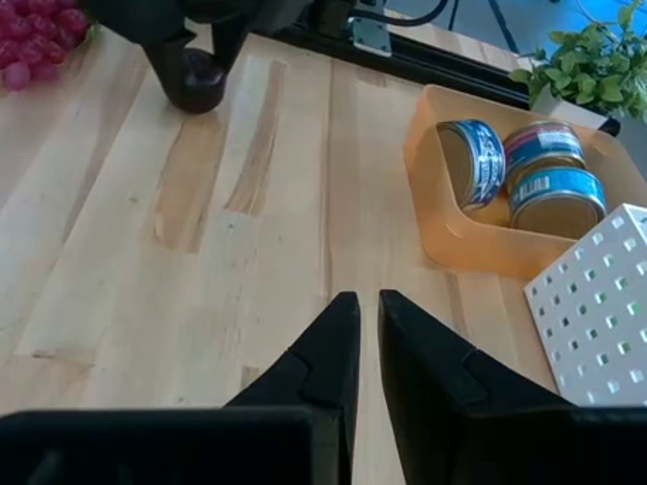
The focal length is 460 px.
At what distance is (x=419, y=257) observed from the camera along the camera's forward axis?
406 millimetres

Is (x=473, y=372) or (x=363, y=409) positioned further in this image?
(x=363, y=409)

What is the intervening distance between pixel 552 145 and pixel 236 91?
1.048ft

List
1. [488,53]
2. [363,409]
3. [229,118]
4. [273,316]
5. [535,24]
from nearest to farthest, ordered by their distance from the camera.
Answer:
1. [363,409]
2. [273,316]
3. [229,118]
4. [488,53]
5. [535,24]

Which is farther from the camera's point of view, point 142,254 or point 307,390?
point 142,254

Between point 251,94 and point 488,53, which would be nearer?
point 251,94

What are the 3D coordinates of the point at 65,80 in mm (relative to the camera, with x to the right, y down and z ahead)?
(-227, -144, 409)

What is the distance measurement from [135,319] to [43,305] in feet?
0.179

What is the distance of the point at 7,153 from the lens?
1.134 ft

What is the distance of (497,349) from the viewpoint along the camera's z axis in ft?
1.216

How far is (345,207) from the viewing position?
41.7cm

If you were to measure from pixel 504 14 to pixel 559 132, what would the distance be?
3325mm

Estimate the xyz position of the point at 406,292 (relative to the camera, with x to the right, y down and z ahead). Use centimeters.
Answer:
(6.8, 4.1, 37.9)

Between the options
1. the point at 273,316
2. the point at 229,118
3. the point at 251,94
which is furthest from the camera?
the point at 251,94

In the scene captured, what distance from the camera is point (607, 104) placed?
50.3 cm

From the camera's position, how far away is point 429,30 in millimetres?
681

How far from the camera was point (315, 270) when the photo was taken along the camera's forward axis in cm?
36.6

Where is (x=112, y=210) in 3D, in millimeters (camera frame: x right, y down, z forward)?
(-155, -24, 343)

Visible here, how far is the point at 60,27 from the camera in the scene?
407mm

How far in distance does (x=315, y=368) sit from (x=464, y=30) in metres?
3.180

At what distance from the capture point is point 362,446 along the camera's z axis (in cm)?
29.4

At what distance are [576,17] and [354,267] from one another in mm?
4366
